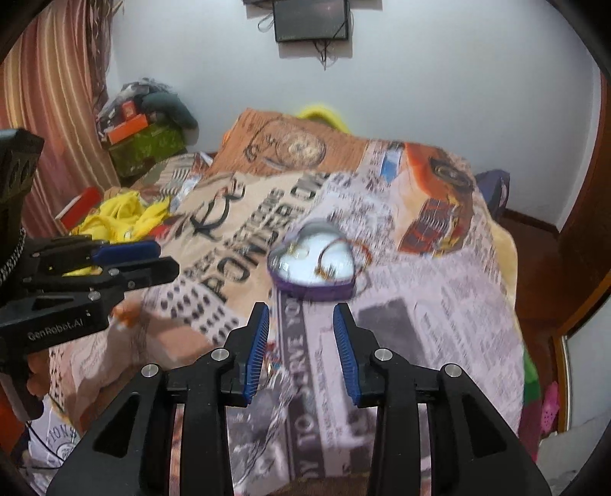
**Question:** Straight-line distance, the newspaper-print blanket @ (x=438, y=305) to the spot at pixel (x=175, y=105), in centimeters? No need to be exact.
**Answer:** 176 cm

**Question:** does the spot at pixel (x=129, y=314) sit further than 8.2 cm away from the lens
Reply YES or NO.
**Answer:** YES

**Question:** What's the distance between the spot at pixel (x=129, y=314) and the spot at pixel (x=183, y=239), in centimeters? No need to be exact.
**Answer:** 14 cm

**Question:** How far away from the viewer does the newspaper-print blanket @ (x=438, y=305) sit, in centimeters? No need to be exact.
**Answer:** 23 cm

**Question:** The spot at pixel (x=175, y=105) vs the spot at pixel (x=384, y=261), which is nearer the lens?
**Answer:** the spot at pixel (x=384, y=261)

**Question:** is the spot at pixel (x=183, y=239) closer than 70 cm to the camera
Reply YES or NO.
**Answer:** YES

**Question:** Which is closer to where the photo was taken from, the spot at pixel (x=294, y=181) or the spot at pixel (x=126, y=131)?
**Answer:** the spot at pixel (x=294, y=181)

